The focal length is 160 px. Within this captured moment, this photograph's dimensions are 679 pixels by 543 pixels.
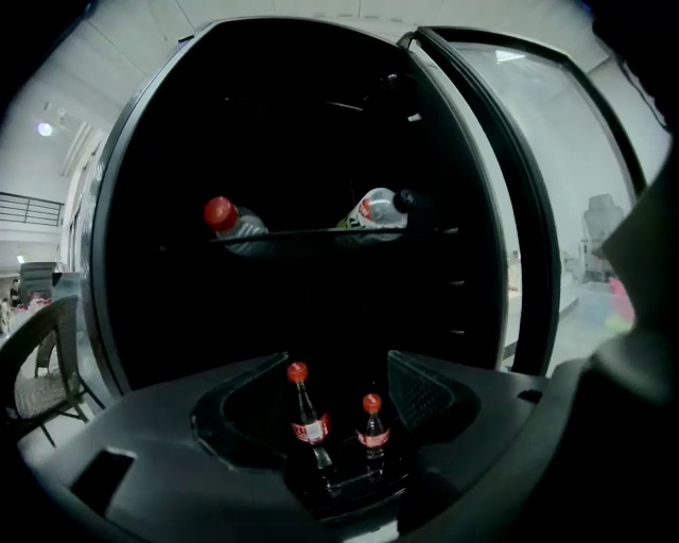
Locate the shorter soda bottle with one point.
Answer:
[371, 434]

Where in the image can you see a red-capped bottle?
[236,226]

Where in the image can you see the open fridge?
(128, 245)

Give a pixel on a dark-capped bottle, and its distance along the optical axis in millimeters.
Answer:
(381, 207), 224 millimeters

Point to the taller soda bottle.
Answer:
[309, 425]

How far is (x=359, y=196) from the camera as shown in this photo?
1.343ft

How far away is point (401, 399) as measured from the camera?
0.071 m

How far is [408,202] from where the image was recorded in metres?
0.200

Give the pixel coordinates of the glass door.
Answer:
(573, 160)
